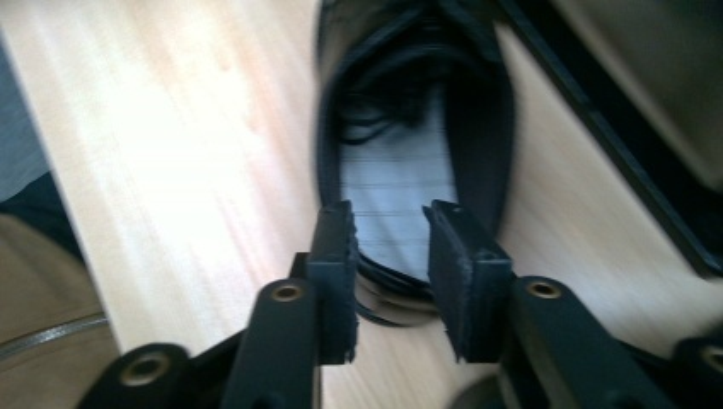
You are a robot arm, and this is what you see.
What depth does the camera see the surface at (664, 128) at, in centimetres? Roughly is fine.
That's 23 cm.
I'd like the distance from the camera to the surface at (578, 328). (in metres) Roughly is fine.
0.06 m or so.
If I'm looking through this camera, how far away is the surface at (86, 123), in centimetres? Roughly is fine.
Its depth is about 24 cm.
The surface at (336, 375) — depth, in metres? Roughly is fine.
Somewhere near 0.20 m.
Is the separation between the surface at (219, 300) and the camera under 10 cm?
No
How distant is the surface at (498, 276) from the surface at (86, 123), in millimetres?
Around 279 mm.
